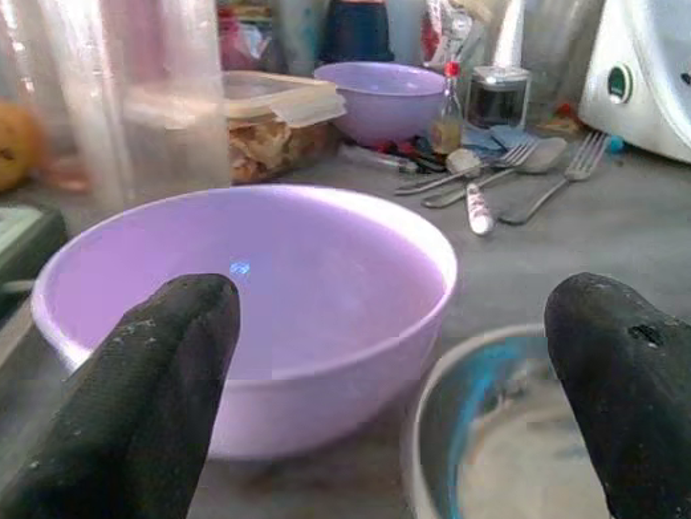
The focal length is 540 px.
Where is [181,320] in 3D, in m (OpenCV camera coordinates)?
(-0.024, 0.009, 0.078)

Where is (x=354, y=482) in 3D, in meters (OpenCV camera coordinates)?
(0.003, 0.072, 0.174)

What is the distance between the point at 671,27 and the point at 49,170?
0.523 meters

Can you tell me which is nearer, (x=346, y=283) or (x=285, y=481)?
(x=285, y=481)

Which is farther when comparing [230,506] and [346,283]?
[346,283]

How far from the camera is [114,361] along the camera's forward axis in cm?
6.7

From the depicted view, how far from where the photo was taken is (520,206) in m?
0.404

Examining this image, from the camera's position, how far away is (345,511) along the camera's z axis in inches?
6.47

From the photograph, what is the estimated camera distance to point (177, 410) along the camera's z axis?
7.1cm

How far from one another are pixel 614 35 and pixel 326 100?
0.302 m

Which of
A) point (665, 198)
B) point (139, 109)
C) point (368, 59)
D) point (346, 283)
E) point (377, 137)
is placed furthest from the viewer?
point (368, 59)

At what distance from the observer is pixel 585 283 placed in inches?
3.69

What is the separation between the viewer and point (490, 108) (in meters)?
0.570

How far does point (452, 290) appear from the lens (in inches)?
6.60

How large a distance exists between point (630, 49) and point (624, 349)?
516 millimetres

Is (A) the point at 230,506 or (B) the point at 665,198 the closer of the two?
(A) the point at 230,506

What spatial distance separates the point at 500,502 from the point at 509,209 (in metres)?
0.268

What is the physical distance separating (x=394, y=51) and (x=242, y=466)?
558 mm

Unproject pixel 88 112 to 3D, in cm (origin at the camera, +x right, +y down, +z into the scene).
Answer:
(-13.6, -7.8, 29.0)

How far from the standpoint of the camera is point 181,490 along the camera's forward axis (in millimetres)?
74

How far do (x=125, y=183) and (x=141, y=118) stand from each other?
0.122ft

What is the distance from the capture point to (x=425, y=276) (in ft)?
0.673

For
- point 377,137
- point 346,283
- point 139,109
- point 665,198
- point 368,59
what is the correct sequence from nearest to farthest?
point 346,283 < point 139,109 < point 665,198 < point 377,137 < point 368,59
